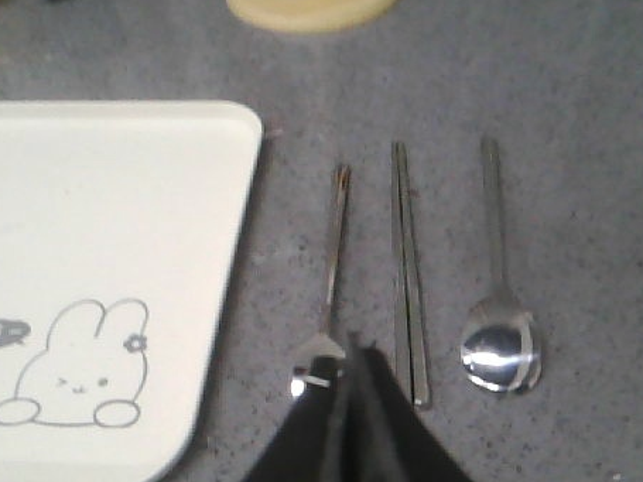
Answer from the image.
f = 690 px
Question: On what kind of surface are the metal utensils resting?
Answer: A grey speckled surface

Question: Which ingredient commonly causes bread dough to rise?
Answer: Yeast

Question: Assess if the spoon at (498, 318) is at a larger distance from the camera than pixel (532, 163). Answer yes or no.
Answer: No.

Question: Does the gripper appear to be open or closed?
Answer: It appears closed

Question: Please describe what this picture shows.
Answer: The picture shows a white tray with a line drawing of a rabbit beside several metal utensils on a grey speckled surface, with part of a yellowish object at the top and a dark, blurred gripper at the bottom.

